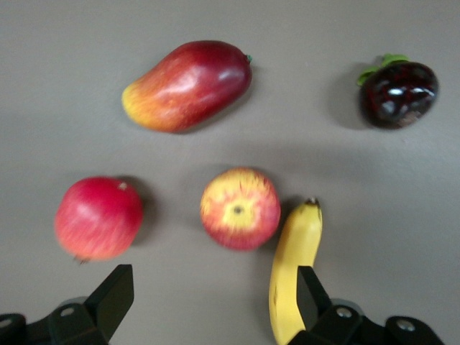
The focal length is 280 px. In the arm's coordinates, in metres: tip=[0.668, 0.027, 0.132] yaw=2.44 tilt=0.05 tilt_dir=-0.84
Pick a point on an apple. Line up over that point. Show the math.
Apple: at (240, 210)
Spot straight below the gripper: (225, 240)
Error right in the image ≈ 0.014 m
Error up in the image ≈ 0.026 m
Image right, in the arm's axes = (cos(yaw), sin(yaw)) = (cos(2.44), sin(2.44)) = (-0.764, 0.645)
Image up, in the arm's axes = (-sin(yaw), cos(yaw)) = (-0.645, -0.764)
Move = error right * image right + error up * image up = 0.014 * (-0.764, 0.645) + 0.026 * (-0.645, -0.764) = (-0.027, -0.011) m
Target = tip + move = (0.668, 0.027) + (-0.027, -0.011) = (0.641, 0.016) m
Distance to move = sqrt((-0.027)^2 + (-0.011)^2) = 0.029 m
Lined up before the move (within 0.02 m)? 0.029 >= 0.02, so no
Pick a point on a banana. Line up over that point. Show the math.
Banana: at (300, 233)
Spot straight below the gripper: (225, 240)
Error right in the image ≈ 0.070 m
Error up in the image ≈ -0.002 m
Image right, in the arm's axes = (cos(yaw), sin(yaw)) = (cos(2.44), sin(2.44)) = (-0.764, 0.645)
Image up, in the arm's axes = (-sin(yaw), cos(yaw)) = (-0.645, -0.764)
Move = error right * image right + error up * image up = 0.070 * (-0.764, 0.645) + (-0.002) * (-0.645, -0.764) = (-0.052, 0.047) m
Target = tip + move = (0.668, 0.027) + (-0.052, 0.047) = (0.616, 0.074) m
Distance to move = sqrt((-0.052)^2 + 0.047^2) = 0.070 m
Lined up before the move (within 0.02 m)? 0.070 >= 0.02, so no
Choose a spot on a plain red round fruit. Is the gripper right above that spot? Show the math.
Plain red round fruit: at (98, 219)
Spot straight below the gripper: (225, 240)
Error right in the image ≈ -0.108 m
Error up in the image ≈ 0.020 m
Image right, in the arm's axes = (cos(yaw), sin(yaw)) = (cos(2.44), sin(2.44)) = (-0.764, 0.645)
Image up, in the arm's axes = (-sin(yaw), cos(yaw)) = (-0.645, -0.764)
Move = error right * image right + error up * image up = -0.108 * (-0.764, 0.645) + 0.020 * (-0.645, -0.764) = (0.070, -0.085) m
Target = tip + move = (0.668, 0.027) + (0.070, -0.085) = (0.738, -0.058) m
Distance to move = sqrt(0.070^2 + (-0.085)^2) = 0.110 m
Lined up (within 0.02 m)? 0.110 >= 0.02, so no
